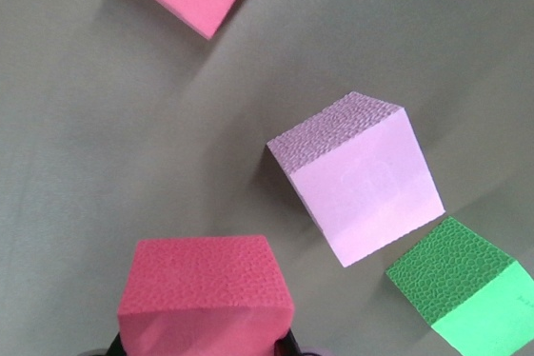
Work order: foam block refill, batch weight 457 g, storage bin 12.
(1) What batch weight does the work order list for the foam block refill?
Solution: The work order lists a batch weight of 457 g.
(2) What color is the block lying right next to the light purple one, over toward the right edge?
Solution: Green
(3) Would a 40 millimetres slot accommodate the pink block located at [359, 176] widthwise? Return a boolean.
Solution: False
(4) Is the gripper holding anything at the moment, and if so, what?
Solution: Yes, it seems to be holding a dark pink block.
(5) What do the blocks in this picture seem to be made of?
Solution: Textured foam
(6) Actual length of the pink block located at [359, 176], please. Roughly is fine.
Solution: About 84 millimetres.
